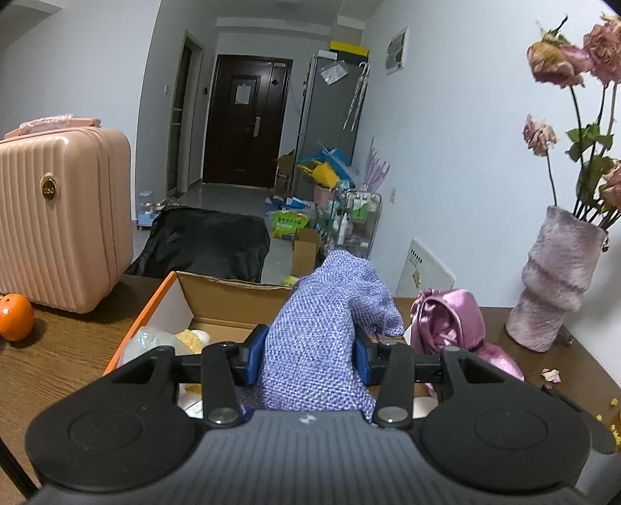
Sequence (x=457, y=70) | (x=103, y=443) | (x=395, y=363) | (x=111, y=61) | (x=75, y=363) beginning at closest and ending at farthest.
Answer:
(x=103, y=443) → (x=395, y=363) → (x=75, y=363) → (x=457, y=70) → (x=111, y=61)

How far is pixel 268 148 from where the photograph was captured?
430.0cm

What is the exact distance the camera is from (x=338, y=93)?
2.443 metres

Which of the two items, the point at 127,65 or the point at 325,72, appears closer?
the point at 127,65

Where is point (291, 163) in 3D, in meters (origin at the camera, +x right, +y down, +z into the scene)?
(-0.251, -1.365, 3.966)

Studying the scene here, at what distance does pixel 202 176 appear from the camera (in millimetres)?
4405

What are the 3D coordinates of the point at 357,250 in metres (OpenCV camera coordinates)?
(0.339, -0.065, 2.007)

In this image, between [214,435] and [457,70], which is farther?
[457,70]

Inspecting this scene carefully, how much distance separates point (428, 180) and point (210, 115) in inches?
152.07

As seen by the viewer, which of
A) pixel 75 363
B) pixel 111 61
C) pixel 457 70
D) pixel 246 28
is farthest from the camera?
pixel 246 28

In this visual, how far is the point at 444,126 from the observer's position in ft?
3.667

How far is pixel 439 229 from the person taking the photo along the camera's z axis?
45.46 inches

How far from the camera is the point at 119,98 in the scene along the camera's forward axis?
1.824 metres

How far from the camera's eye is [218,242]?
1070 mm

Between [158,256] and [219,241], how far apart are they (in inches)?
10.03

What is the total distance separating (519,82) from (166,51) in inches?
112.87

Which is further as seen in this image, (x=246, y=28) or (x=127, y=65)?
(x=246, y=28)

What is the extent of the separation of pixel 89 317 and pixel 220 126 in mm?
4449

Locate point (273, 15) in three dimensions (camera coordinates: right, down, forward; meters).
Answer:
(-0.504, -3.416, 2.978)

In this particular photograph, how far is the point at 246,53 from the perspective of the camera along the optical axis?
3.506m

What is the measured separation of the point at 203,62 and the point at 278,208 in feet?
8.144

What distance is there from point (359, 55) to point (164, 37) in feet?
6.242

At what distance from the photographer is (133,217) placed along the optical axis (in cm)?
230.9
